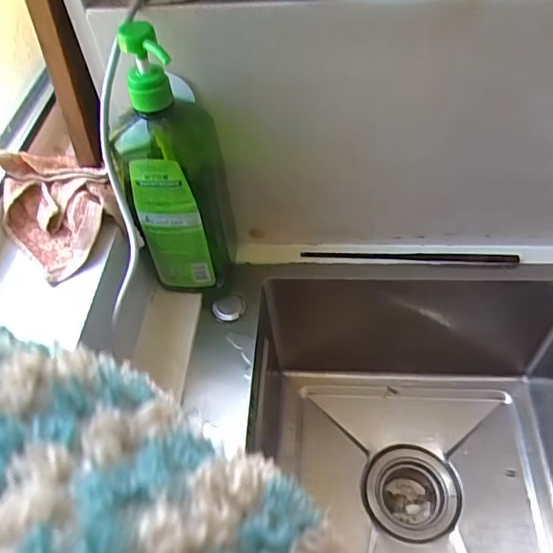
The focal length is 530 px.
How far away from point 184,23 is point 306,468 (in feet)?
1.717

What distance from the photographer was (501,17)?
16.21 inches

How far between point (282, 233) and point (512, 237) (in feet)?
0.868

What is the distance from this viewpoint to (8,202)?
495 mm

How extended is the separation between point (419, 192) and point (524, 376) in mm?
326

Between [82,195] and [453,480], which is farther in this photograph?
[453,480]

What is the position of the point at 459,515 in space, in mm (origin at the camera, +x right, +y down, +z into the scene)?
(218, 286, 627)

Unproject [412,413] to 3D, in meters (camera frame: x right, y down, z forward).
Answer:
(0.184, 0.185, 0.711)

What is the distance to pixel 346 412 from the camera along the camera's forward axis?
0.716 metres

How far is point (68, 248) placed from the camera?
1.575ft

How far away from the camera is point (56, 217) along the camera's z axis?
49.0 centimetres

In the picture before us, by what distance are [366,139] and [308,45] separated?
12.6 centimetres

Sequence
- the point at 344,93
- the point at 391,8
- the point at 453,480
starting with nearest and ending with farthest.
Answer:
the point at 391,8
the point at 344,93
the point at 453,480

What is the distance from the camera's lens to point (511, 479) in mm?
646

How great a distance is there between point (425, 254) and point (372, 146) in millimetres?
153

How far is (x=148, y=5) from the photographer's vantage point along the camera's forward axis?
42.1cm

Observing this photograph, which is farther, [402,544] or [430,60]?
[402,544]

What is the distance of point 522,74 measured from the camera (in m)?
0.446

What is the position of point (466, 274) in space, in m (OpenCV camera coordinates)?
(0.217, -0.002, 0.601)

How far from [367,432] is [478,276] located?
257 millimetres

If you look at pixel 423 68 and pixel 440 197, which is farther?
pixel 440 197

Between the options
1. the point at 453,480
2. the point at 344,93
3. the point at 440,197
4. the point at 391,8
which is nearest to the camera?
the point at 391,8

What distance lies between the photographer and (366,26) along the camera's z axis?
42.4cm
